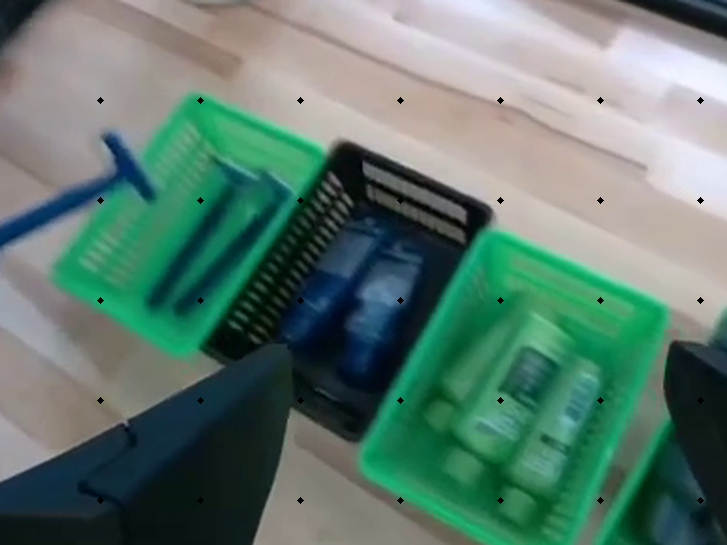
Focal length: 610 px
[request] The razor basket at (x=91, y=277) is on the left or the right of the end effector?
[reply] left
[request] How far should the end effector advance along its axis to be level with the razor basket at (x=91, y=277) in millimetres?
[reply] approximately 262 millimetres
